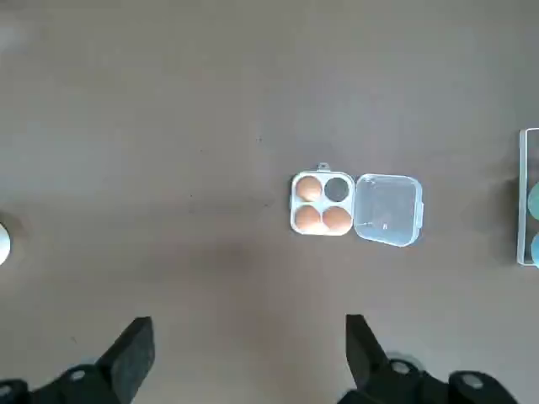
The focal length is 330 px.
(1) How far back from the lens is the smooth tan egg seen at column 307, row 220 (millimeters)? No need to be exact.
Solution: 525
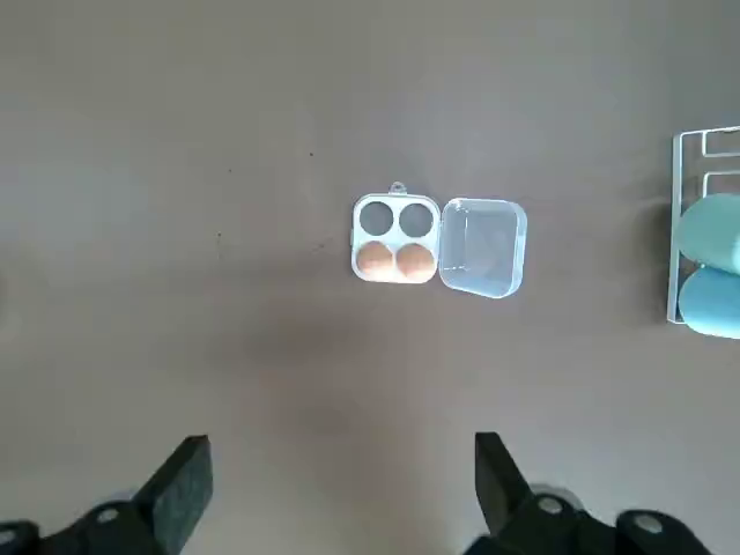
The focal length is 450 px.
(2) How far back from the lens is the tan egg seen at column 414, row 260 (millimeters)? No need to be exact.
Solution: 520
